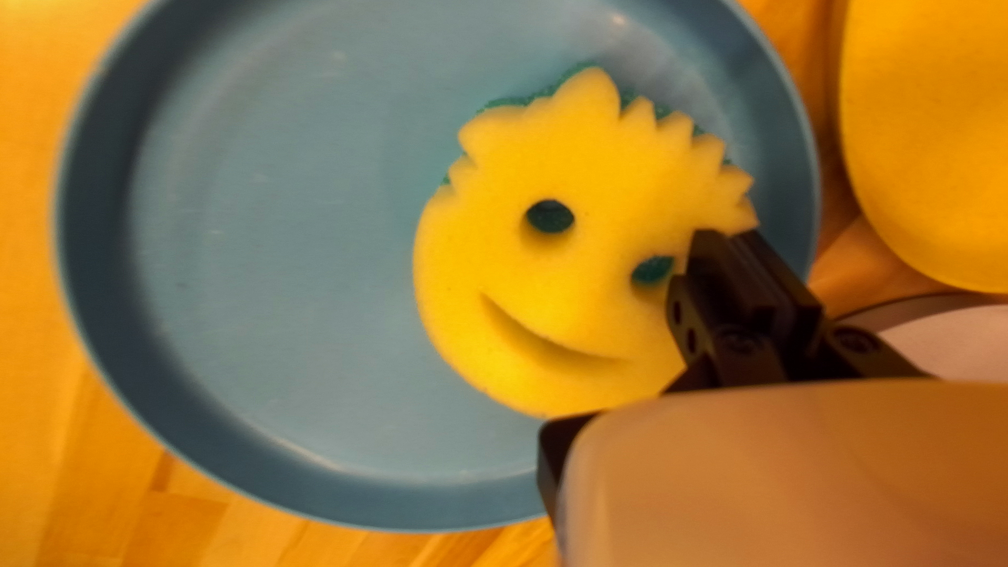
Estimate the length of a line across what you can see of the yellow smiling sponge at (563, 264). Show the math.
Actual size ≈ 9.6 cm
Endpoints: (494, 399), (648, 100)
Apparent size = √((648 − 494)² + (399 − 100)²) = 336 px
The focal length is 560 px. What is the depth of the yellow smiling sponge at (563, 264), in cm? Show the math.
Depth = focal length × actual size / apparent size = 560 × 9.6 / 336 = 16.0 cm
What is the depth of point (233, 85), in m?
0.16
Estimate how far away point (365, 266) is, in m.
0.20
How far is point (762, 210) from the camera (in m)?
0.21
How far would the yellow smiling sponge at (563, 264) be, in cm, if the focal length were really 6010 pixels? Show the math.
Depth = focal length × actual size / apparent size = 6010 × 9.6 / 336 = 171.7 cm
